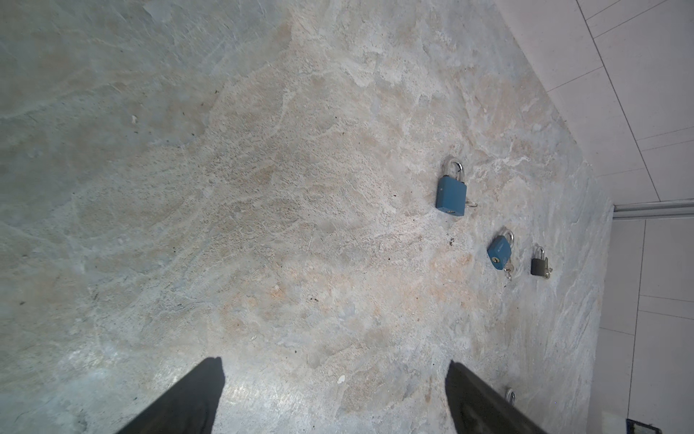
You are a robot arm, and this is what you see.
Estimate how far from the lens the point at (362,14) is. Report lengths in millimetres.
270 millimetres.
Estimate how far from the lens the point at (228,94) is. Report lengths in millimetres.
201 millimetres.
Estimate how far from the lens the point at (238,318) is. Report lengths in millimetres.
201 millimetres.
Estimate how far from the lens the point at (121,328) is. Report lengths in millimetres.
165 millimetres.
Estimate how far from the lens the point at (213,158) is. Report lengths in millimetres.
195 millimetres.
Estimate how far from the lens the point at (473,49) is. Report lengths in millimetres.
369 millimetres.
